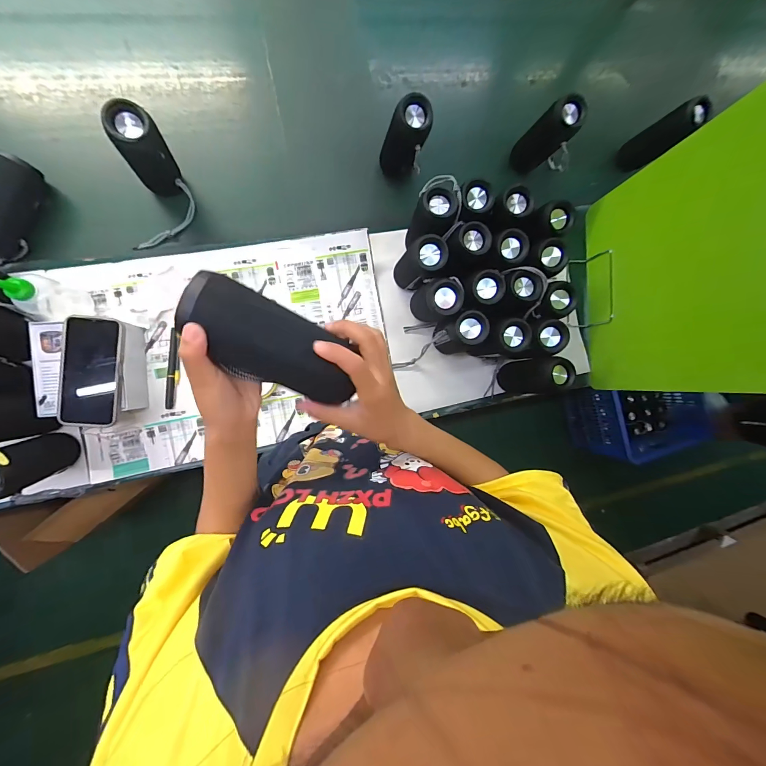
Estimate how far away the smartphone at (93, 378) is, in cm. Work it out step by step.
Edge pixels: (92, 318), (86, 426)
True span across the line of sight ≈ 16.3 cm
Apparent span = sqrt((92 - 86)^2 + (426 - 318)^2) = 108 px
Focal length ≈ 340 px
Distance = focal length * true span / apparent span = 340 * 16.3 / 108 = 51.3 cm
